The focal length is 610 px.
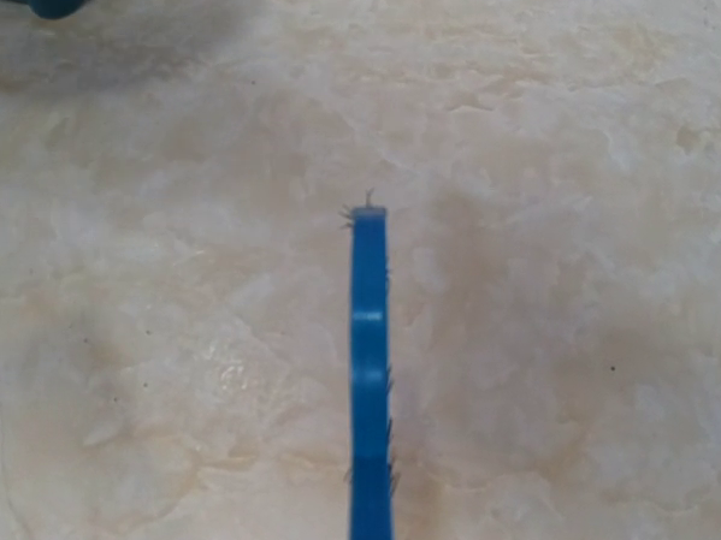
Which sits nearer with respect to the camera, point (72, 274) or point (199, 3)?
point (72, 274)

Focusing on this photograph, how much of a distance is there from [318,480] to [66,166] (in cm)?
21.5

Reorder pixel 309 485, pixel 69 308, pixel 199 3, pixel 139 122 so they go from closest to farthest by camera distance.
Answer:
pixel 309 485 < pixel 69 308 < pixel 139 122 < pixel 199 3

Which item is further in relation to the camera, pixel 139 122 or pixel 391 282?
pixel 139 122

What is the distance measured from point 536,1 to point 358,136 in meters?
0.165

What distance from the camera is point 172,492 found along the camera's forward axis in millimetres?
258

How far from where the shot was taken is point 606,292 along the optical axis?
30.5cm

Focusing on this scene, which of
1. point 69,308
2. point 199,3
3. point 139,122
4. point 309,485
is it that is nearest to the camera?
point 309,485

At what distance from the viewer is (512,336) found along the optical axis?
29.4 cm

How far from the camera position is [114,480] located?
0.259 meters

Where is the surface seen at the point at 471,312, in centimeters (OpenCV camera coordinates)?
(5.4, 2.1, 29.7)

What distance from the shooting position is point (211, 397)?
276 millimetres

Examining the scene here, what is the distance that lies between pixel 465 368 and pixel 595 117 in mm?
175

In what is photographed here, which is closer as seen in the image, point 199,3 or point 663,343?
point 663,343

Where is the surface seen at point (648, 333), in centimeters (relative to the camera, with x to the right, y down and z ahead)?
(14.8, 3.3, 29.7)

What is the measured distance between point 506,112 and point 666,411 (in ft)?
0.609

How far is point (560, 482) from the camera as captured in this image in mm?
268

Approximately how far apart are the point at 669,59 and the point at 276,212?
0.277 metres

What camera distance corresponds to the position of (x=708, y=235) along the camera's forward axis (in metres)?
0.321

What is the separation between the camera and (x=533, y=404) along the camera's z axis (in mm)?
281

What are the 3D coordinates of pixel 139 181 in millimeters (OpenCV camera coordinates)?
(-118, -48, 316)

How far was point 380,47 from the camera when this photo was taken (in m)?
0.357

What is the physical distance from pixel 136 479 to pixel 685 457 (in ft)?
0.855
